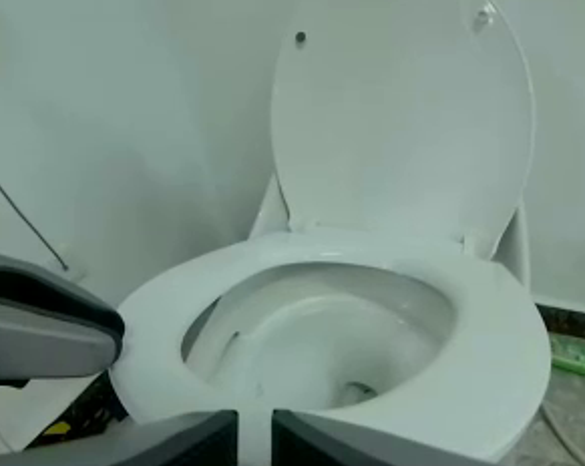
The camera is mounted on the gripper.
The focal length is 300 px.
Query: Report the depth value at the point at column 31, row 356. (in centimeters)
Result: Close to 10 centimeters.
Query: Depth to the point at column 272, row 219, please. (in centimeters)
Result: It's 53 centimeters away.
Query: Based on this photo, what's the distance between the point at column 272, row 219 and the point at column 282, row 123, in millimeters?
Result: My estimate is 163 millimeters.
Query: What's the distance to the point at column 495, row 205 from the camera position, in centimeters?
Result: 37 centimeters or so.
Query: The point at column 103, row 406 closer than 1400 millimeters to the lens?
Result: Yes
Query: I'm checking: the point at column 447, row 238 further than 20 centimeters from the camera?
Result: Yes
